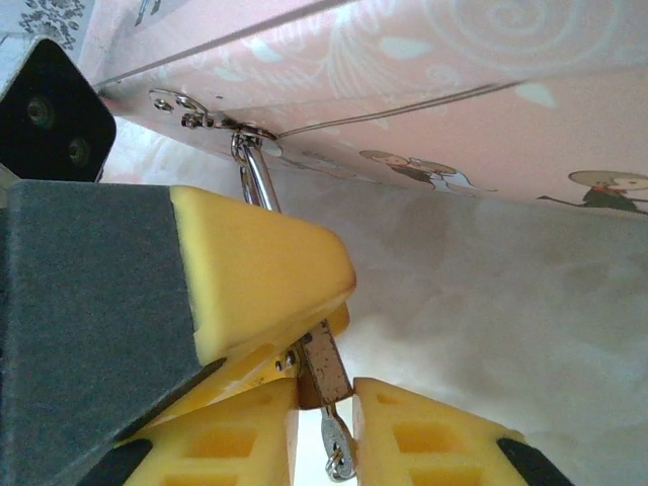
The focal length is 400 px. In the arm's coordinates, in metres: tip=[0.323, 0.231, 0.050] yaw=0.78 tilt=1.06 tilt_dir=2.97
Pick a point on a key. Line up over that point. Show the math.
Key: pixel (337, 447)
Spot straight below the gripper: (326, 397)
Error right in the image: about 0.000 m
Error up in the image: about -0.011 m
Image right, in the arm's axes = (cos(yaw), sin(yaw)) = (cos(0.78), sin(0.78)) = (0.711, 0.703)
Image up, in the arm's axes = (-sin(yaw), cos(yaw)) = (-0.703, 0.711)
Move = error right * image right + error up * image up = 0.000 * (0.711, 0.703) + (-0.011) * (-0.703, 0.711) = (0.008, -0.008) m
Goal = tip + move = (0.323, 0.231) + (0.008, -0.008) = (0.331, 0.223) m
Distance to move = sqrt(0.008^2 + (-0.008)^2) = 0.011 m
Lined up already (within 0.02 m)? 0.011 < 0.02, so yes
